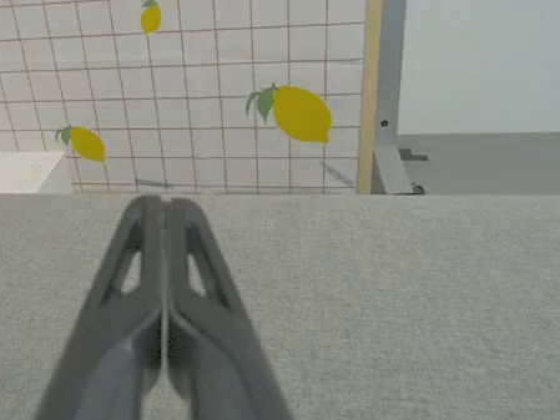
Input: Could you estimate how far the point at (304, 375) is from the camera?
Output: I'd say 28.3 cm.
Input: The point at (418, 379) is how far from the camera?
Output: It's roughly 28.5 cm from the lens.
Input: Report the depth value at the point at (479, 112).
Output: It's about 110.0 cm away.
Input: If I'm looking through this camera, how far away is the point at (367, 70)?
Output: It's 86.3 cm away.
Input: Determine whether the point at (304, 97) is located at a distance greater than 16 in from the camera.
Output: Yes
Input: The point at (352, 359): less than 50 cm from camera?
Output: Yes
